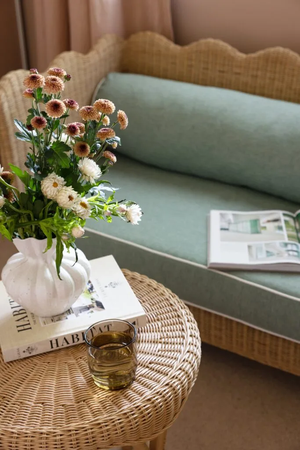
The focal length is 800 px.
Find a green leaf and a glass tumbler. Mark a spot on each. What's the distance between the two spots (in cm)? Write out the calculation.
Green leaf: at (59, 255), depth ~ 117.9 cm
Glass tumbler: at (112, 353), depth ~ 117.8 cm
Gap across the image ~ 16.5 cm
Depth gap = 117.9 - 117.8 = 0.1 cm
Straight-line distance = sqrt(gap across the image**2 + depth gap**2) = sqrt(16.5**2 + 0.1**2) = 16.5 cm
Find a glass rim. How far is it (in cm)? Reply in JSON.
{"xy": [113, 320], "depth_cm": 121.5}
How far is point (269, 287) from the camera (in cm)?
151.1
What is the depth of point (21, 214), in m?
1.197
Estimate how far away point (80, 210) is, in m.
1.166
